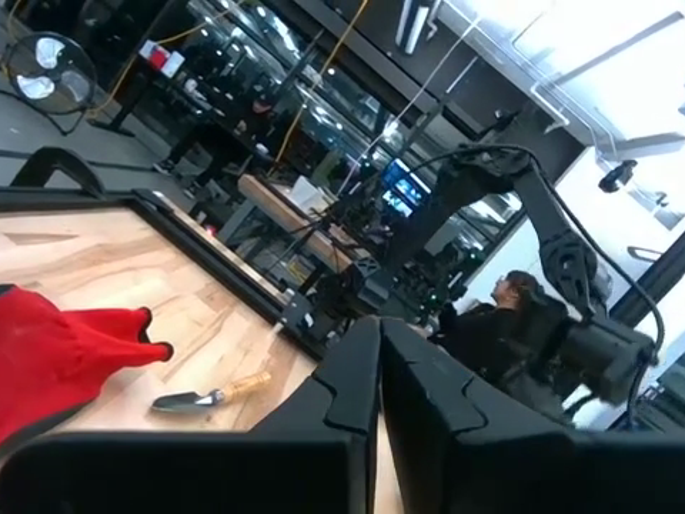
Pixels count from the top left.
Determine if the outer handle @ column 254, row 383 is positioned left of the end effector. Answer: yes
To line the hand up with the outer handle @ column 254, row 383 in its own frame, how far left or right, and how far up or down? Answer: left 0.106 metres, down 0.253 metres
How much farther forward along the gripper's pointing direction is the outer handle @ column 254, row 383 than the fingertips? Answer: 0.347 metres
